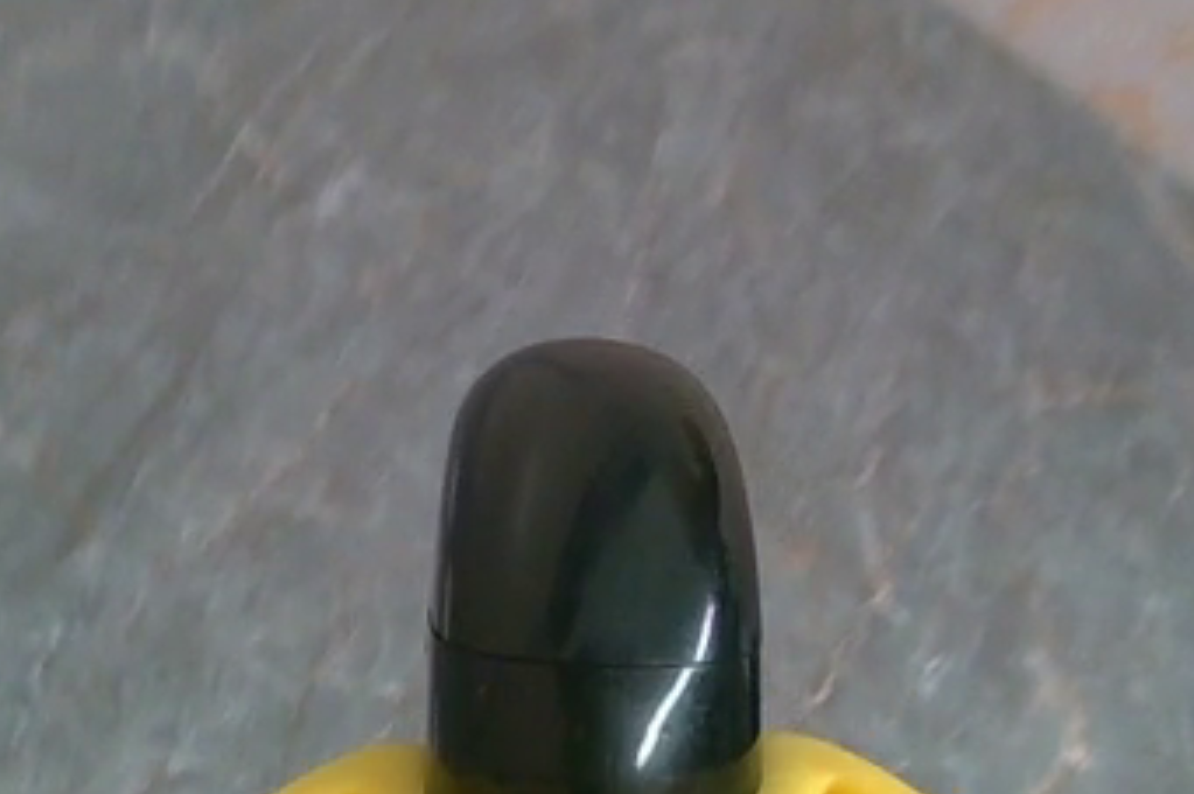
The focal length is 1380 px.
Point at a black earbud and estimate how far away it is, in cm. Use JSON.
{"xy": [589, 704], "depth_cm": 7.5}
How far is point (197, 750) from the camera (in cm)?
27.7
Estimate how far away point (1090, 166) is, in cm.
59.1
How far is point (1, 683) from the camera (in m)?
0.27
